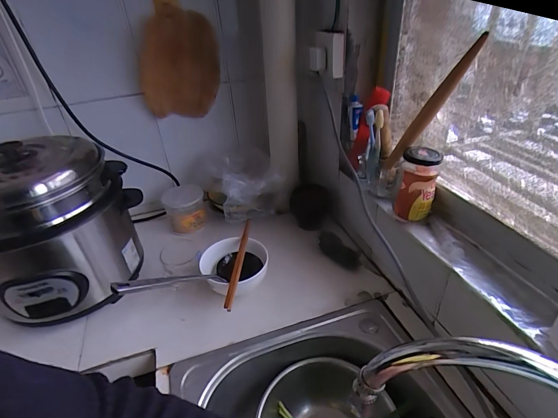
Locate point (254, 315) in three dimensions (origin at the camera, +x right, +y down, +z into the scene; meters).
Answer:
(-0.048, 0.206, 0.653)

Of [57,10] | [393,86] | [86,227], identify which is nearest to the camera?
[86,227]

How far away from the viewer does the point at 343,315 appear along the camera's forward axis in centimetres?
63.9

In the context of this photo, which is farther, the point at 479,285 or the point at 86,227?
the point at 86,227

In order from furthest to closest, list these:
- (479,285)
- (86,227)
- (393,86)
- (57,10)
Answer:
(57,10) → (393,86) → (86,227) → (479,285)

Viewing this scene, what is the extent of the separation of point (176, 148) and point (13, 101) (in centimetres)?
34.3

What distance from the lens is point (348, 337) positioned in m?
0.610

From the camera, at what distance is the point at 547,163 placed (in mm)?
436

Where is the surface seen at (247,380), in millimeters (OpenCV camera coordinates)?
(-54, 301, 592)

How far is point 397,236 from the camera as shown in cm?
64.0

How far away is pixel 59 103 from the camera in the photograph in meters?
0.707

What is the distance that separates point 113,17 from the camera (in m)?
0.651

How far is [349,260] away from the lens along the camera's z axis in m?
0.741

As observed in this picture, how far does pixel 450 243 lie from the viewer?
21.60 inches

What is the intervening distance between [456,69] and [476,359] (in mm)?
440

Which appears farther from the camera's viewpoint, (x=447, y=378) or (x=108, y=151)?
(x=108, y=151)

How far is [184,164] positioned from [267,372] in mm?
541

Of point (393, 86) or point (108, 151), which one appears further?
point (108, 151)

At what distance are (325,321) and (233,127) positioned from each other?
0.545m

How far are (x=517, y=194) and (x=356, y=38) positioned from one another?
1.428ft

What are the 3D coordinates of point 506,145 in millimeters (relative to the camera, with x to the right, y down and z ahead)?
(327, -91, 486)

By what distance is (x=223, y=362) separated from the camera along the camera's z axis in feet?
1.852

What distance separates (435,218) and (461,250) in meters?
0.098
